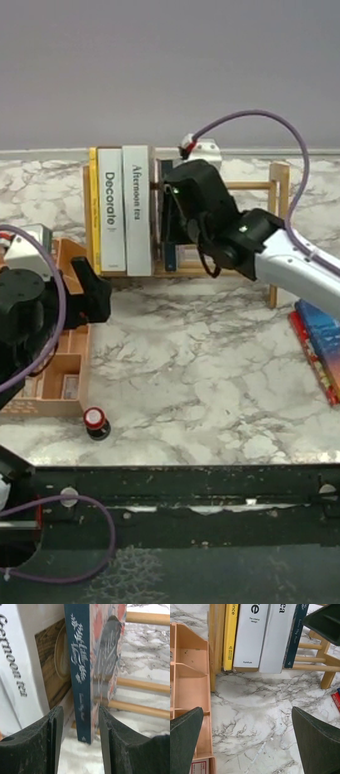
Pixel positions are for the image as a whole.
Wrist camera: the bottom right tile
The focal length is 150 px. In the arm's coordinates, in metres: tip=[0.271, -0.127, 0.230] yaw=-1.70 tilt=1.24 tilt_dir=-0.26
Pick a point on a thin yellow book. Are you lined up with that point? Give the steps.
Thin yellow book: at (229, 636)
Going straight down, the gripper lands at: (216, 730)
Error right in the image ≈ -0.013 m (as if seen from straight overhead; perspective puts the point's pixel right of the landing spot)
Error up in the image ≈ 0.119 m
Image right, in the arm's axes = (cos(yaw), sin(yaw)) = (cos(-1.70), sin(-1.70)) = (-0.129, -0.992)
Image up, in the arm's axes = (-sin(yaw), cos(yaw)) = (0.992, -0.129)
Move = error right × image right + error up × image up = -0.013 × (-0.129, -0.992) + 0.119 × (0.992, -0.129) = (0.120, -0.002) m
New position = tip + move = (0.271, -0.127) + (0.120, -0.002) = (0.391, -0.129) m
Length of the move = √(0.120² + (-0.002)²) = 0.120 m
Lined up (within 0.02 m)? 0.120 ≥ 0.02, so no
